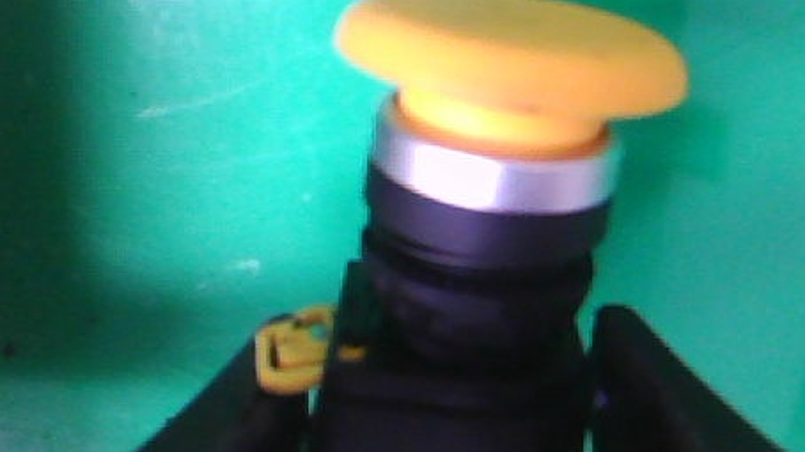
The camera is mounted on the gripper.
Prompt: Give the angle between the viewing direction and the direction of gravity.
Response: 25 deg

